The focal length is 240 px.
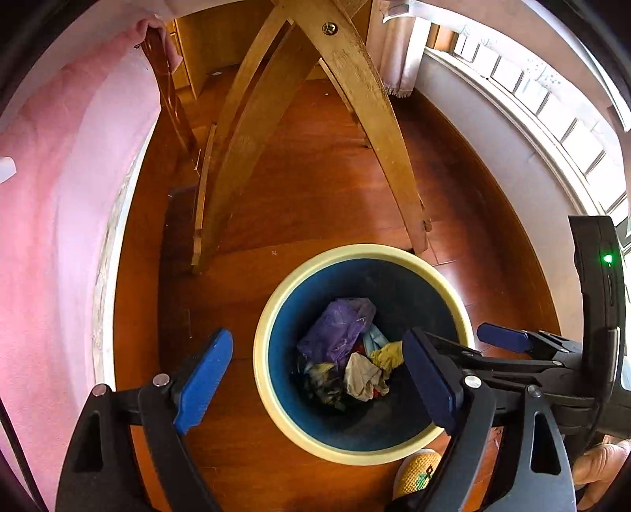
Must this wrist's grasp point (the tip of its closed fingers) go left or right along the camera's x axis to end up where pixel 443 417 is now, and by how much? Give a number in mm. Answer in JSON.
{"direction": "right", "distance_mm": 44}

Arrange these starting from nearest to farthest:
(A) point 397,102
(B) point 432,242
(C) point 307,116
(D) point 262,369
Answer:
(D) point 262,369
(B) point 432,242
(C) point 307,116
(A) point 397,102

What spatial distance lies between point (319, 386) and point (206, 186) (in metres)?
0.429

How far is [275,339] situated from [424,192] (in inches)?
23.39

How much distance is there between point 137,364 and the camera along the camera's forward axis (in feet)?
0.781

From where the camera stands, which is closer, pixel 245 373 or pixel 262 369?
pixel 262 369

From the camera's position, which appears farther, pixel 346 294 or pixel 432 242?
pixel 432 242

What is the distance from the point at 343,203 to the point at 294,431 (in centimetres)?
52.0

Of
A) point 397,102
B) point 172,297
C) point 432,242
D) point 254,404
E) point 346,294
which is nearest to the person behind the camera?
point 346,294

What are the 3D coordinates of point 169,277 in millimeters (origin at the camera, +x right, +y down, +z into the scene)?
(-337, 24, 494)

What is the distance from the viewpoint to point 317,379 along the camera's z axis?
378 millimetres

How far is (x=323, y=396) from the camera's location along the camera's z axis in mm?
375

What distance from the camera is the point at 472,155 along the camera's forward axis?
2.035 ft

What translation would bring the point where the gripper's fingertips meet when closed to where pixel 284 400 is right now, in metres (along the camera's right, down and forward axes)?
(-0.033, 0.109, 0.101)

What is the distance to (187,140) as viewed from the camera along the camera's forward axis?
518 millimetres

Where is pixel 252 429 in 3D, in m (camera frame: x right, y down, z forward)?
(-0.121, 0.318, 0.385)

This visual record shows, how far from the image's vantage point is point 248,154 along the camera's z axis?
23.7 cm

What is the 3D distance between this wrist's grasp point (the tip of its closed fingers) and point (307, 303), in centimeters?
19.9

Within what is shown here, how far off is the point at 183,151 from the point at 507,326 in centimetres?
99.6

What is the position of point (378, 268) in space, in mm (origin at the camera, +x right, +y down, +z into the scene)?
(79, 3, 297)

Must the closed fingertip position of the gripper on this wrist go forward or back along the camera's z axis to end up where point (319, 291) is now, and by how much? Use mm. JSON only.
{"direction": "forward", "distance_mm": 186}

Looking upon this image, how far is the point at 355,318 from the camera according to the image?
367mm

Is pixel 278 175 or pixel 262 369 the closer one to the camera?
pixel 262 369

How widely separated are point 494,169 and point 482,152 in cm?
7.3

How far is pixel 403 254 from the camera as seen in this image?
0.270 m

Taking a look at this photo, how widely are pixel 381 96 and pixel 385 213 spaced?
427 millimetres

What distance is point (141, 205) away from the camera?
0.305 meters
